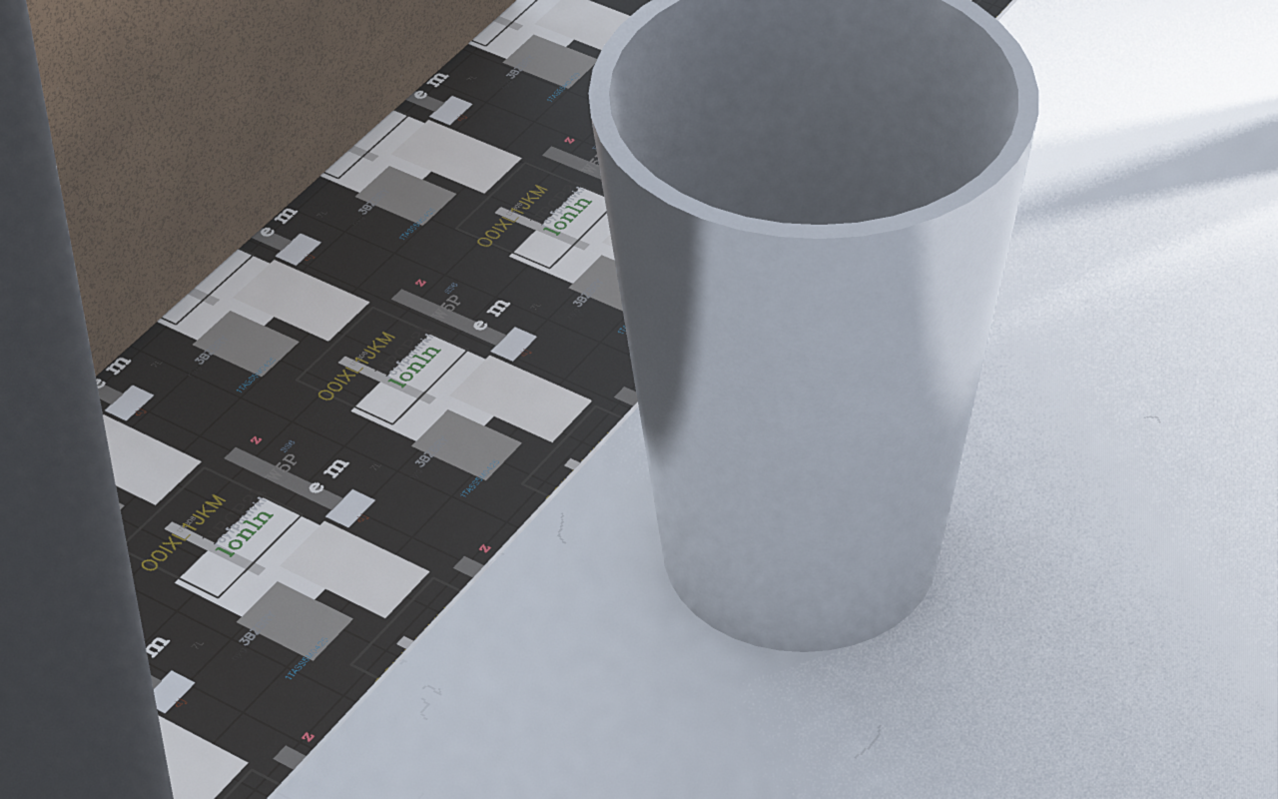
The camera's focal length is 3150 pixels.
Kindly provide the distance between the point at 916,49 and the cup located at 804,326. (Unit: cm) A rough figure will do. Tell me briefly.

Approximately 6 cm.

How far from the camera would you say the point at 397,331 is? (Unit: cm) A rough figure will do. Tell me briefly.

About 196 cm from the camera.

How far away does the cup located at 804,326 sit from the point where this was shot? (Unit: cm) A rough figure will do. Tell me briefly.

Looks like 46 cm.

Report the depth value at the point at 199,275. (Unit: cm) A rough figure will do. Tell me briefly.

It's 199 cm away.

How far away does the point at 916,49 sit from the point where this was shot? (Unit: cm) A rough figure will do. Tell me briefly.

Roughly 49 cm.

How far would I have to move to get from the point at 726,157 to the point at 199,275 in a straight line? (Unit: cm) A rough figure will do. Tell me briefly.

Around 151 cm, point to point.

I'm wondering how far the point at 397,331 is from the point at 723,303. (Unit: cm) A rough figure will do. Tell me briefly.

Best guess: 152 cm.

